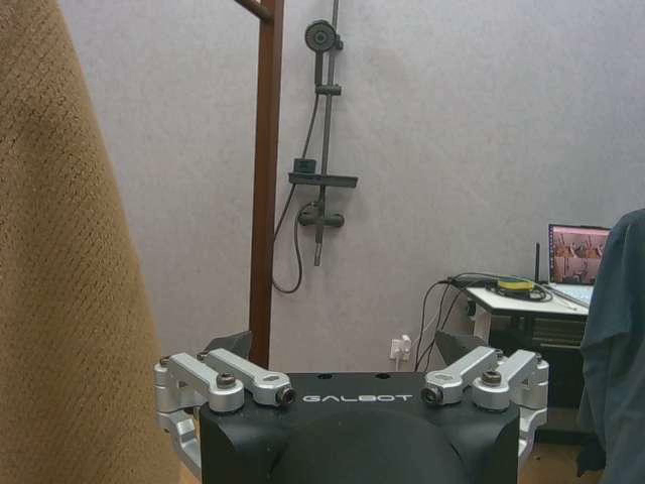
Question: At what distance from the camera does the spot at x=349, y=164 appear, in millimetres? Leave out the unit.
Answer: 1696

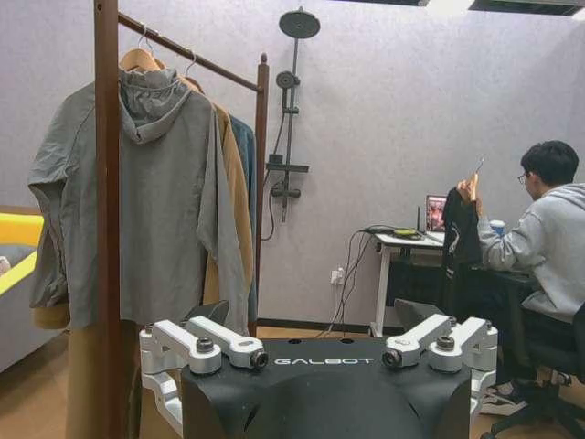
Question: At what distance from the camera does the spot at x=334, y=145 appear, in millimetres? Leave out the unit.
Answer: 2393

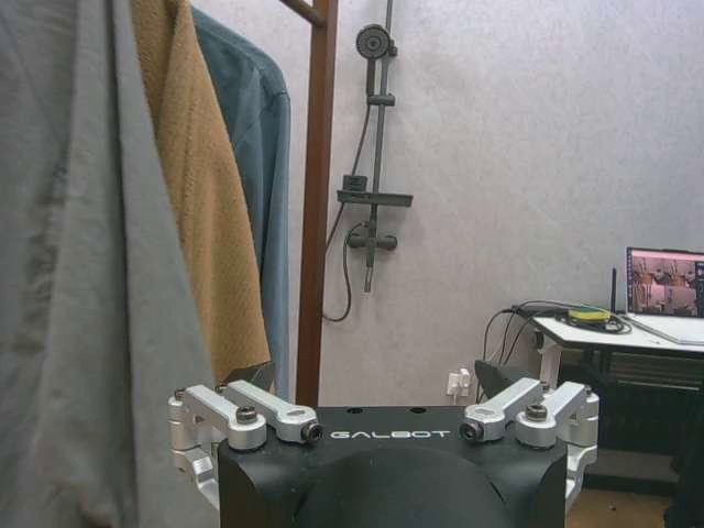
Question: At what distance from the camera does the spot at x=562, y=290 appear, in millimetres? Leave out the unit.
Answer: 1699

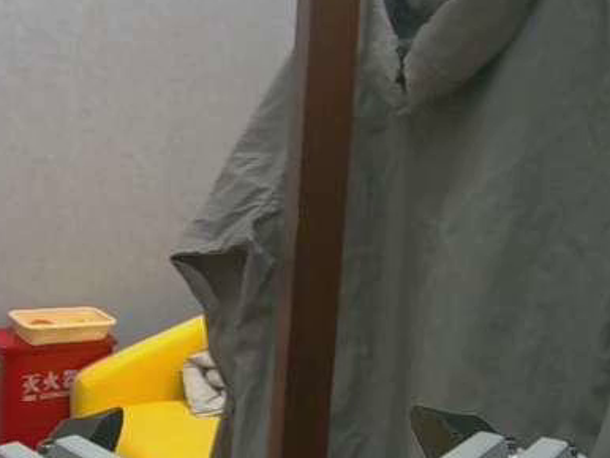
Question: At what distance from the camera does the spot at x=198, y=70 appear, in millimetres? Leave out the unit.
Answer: 2008

